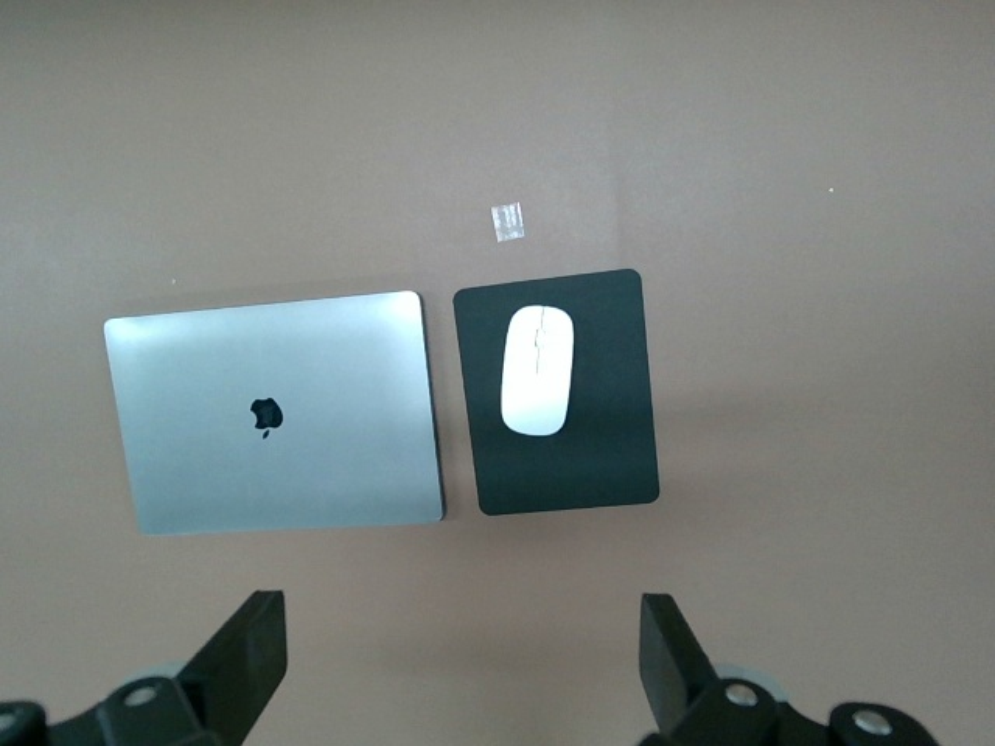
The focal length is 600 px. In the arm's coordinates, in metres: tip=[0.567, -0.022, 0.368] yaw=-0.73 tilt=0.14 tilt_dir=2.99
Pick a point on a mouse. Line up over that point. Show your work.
Mouse: at (540, 370)
Where the gripper would land: (538, 384)
Offset right in the image ≈ 0.001 m
Offset up in the image ≈ 0.012 m
Image right, in the arm's axes = (cos(yaw), sin(yaw)) = (cos(-0.73), sin(-0.73)) = (0.745, -0.667)
Image up, in the arm's axes = (-sin(yaw), cos(yaw)) = (0.667, 0.745)
Move = offset right * image right + offset up * image up = 0.001 * (0.745, -0.667) + 0.012 * (0.667, 0.745) = (0.009, 0.008) m
Target = tip + move = (0.567, -0.022) + (0.009, 0.008) = (0.576, -0.014) m
Length of the move = sqrt(0.009^2 + 0.008^2) = 0.012 m
Already lined up (within 0.02 m)? 0.012 < 0.02, so yes
